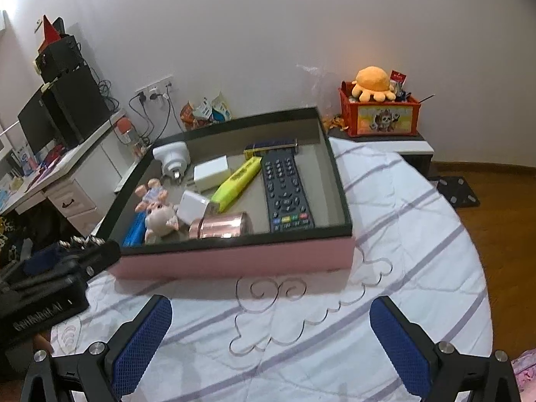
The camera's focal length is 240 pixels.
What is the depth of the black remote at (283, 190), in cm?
27.2
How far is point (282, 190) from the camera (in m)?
0.264
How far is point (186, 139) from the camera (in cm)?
35.5
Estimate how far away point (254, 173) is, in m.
0.309
